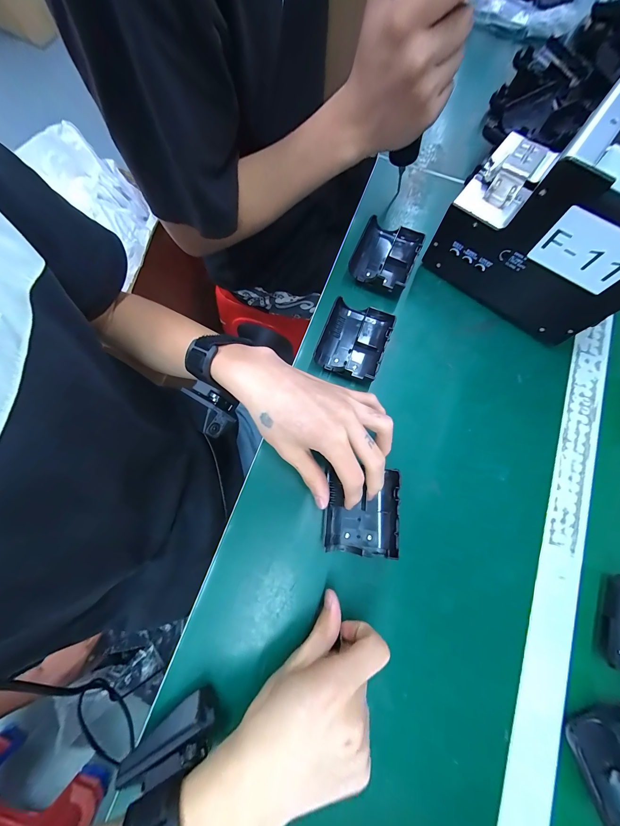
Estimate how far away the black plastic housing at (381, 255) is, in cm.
33.6
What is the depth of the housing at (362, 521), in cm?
26.9
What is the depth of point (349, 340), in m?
0.30
